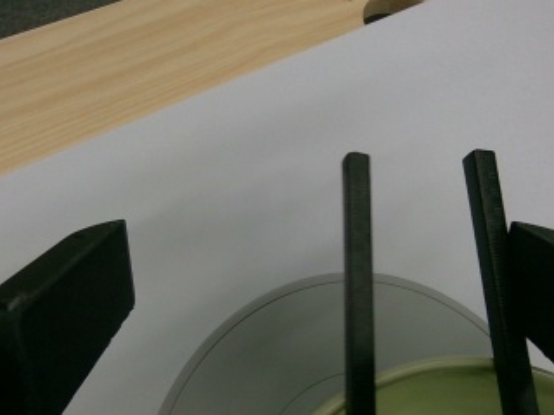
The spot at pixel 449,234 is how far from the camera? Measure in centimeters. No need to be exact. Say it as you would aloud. seventeen centimetres
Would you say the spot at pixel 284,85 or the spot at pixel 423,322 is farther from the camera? the spot at pixel 284,85
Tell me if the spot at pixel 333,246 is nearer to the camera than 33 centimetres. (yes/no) yes
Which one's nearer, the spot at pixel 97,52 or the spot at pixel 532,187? the spot at pixel 532,187
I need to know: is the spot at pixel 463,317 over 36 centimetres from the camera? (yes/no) no
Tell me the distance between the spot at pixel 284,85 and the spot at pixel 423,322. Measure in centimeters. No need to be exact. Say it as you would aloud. thirteen centimetres
